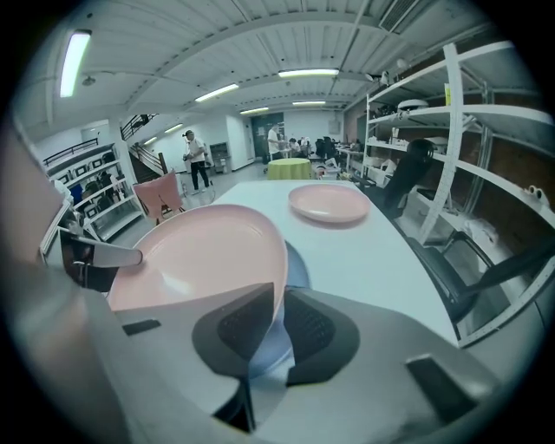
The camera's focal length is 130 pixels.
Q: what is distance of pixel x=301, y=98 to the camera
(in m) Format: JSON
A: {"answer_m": 3.982}
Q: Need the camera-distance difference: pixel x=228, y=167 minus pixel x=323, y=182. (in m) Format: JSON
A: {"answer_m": 4.708}
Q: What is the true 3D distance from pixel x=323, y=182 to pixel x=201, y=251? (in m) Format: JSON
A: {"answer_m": 0.611}
